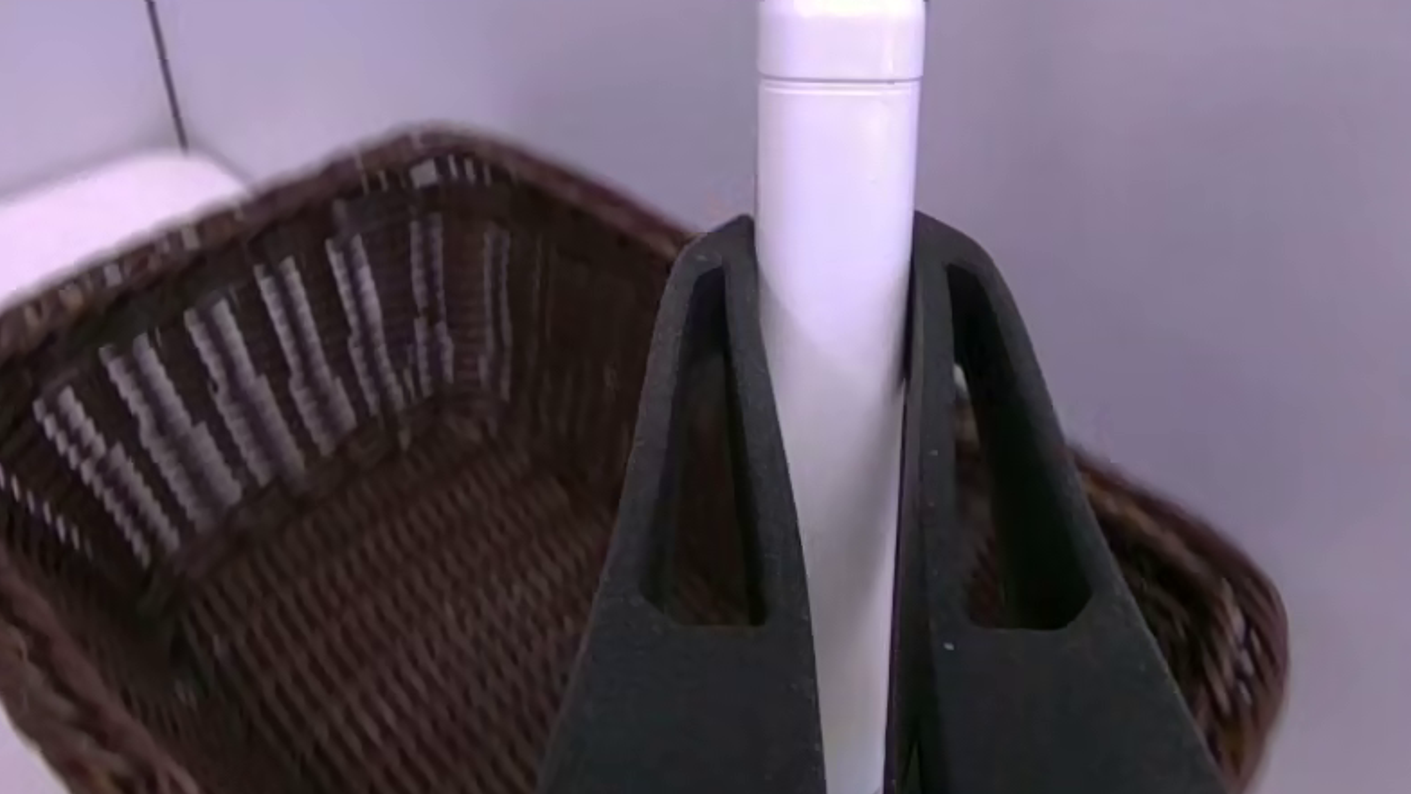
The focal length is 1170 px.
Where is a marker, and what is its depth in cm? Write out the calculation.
Position in the image: (837, 105)
Endpoints: (757, 255), (909, 262)
Apparent size = sqrt((909 - 757)^2 + (262 - 255)^2) = 152 px
True size ≈ 1.4 cm
Distance = focal length * true size / apparent size = 1170 * 1.4 / 152 = 10.8 cm
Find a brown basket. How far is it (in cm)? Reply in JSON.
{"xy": [152, 503], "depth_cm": 34.0}
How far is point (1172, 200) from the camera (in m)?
0.238
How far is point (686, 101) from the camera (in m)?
0.327
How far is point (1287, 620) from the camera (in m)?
0.262
